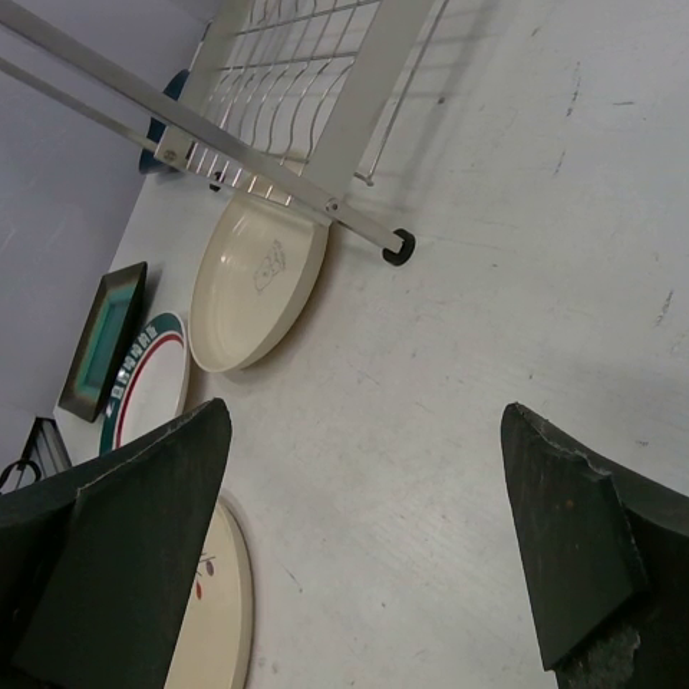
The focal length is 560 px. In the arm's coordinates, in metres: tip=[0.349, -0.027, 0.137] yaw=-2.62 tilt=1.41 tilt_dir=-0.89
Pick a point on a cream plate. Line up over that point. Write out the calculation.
Cream plate: at (217, 632)
Going straight down, the gripper lands at: (589, 491)
Offset right in the image ≈ -0.277 m
Offset up in the image ≈ -0.055 m
Image right, in the arm's axes = (cos(yaw), sin(yaw)) = (cos(-2.62), sin(-2.62)) = (-0.867, -0.498)
Image up, in the arm's axes = (-sin(yaw), cos(yaw)) = (0.498, -0.867)
Move = offset right * image right + offset up * image up = -0.277 * (-0.867, -0.498) + (-0.055) * (0.498, -0.867) = (0.213, 0.186) m
Goal = tip + move = (0.349, -0.027) + (0.213, 0.186) = (0.562, 0.159) m
Length of the move = sqrt(0.213^2 + 0.186^2) = 0.283 m
Lined up before moving (within 0.02 m)? 0.283 >= 0.02, so no
